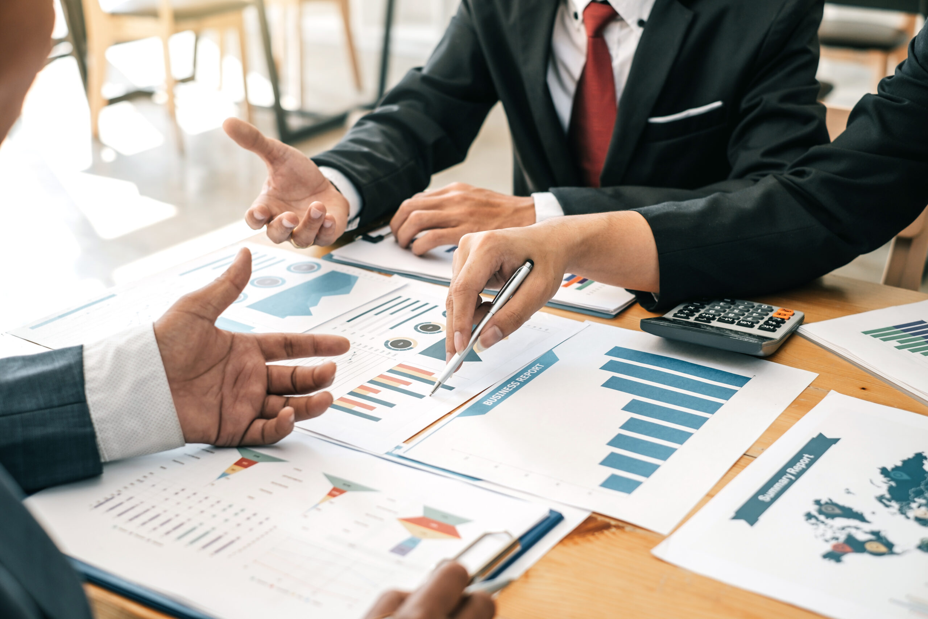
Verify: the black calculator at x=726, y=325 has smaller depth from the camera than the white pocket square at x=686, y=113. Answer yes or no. Yes
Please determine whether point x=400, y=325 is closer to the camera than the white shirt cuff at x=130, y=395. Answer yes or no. No
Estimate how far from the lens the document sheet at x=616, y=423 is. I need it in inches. 37.5 inches
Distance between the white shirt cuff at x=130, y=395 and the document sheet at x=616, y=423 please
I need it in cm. 38.1 centimeters
